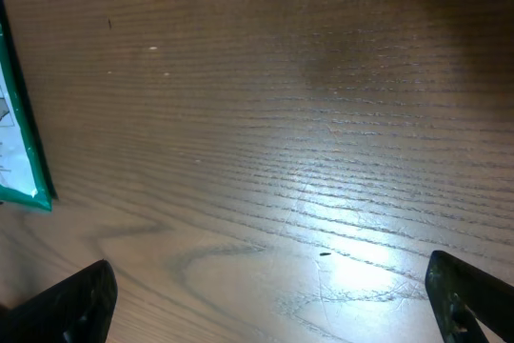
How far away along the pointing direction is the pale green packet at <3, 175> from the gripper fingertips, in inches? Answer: About 7.2 in along the axis.
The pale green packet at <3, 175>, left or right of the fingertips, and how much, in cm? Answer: 24.3 cm left to line up with the pale green packet at <3, 175>.
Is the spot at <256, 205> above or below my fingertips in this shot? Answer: In the shot, the spot at <256, 205> is above the fingertips.
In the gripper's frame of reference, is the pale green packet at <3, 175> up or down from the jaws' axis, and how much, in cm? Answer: The up/down offset of the pale green packet at <3, 175> from the tool axis, in the gripper's frame, is 5.1 cm down.
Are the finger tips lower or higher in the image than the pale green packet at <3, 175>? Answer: In the image, the finger tips appear lower than the pale green packet at <3, 175>.
